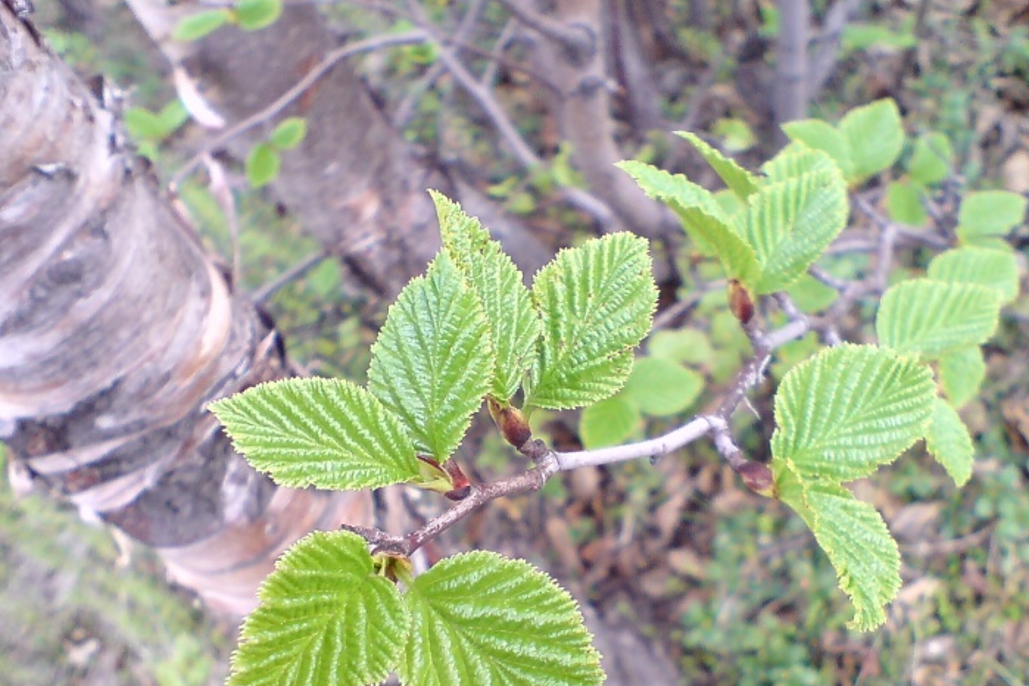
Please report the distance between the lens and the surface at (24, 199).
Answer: approx. 17.0 centimetres
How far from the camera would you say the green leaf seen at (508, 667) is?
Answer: approx. 13.7 centimetres
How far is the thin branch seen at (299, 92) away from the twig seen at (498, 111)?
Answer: approx. 9.8 centimetres
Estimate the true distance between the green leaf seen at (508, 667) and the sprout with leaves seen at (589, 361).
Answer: approx. 5.2 centimetres
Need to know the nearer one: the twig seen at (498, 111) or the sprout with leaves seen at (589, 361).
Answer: the sprout with leaves
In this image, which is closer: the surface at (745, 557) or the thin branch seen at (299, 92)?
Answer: the thin branch seen at (299, 92)
